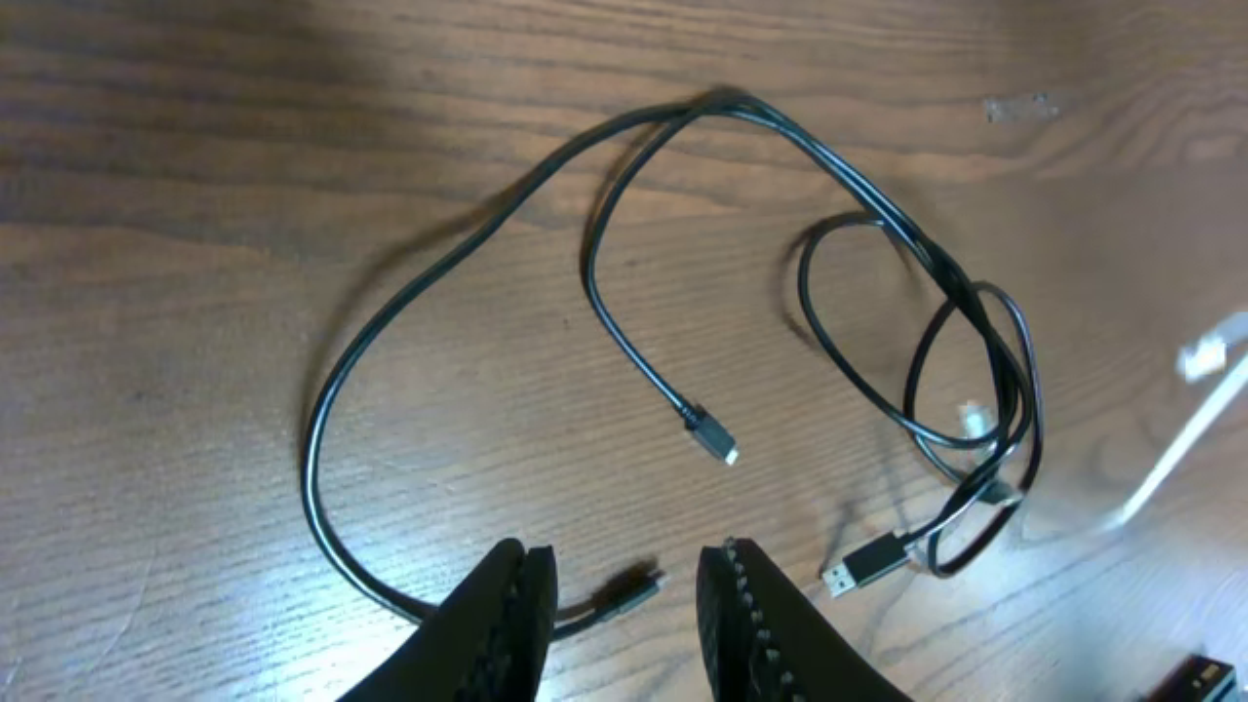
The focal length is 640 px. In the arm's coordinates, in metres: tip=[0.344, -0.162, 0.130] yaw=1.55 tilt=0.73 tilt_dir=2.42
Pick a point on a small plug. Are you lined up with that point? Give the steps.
Small plug: pixel (708, 429)
Where the gripper would land if lowered vertically: (422, 476)
Gap right in the picture: about 0.115 m
Gap up in the picture: about 0.014 m
Picture right, in the arm's axes = (cos(yaw), sin(yaw)) = (cos(1.55), sin(1.55)) = (0.021, 1.000)
Picture up, in the arm's axes = (-sin(yaw), cos(yaw)) = (-1.000, 0.021)
Move = gap right * picture right + gap up * picture up = 0.115 * (0.021, 1.000) + 0.014 * (-1.000, 0.021) = (-0.012, 0.115) m
New position = tip + move = (0.344, -0.162) + (-0.012, 0.115) = (0.332, -0.047) m
Length of the move = sqrt((-0.012)^2 + 0.115^2) = 0.116 m
Lined up (within 0.02 m)? 0.116 >= 0.02, so no
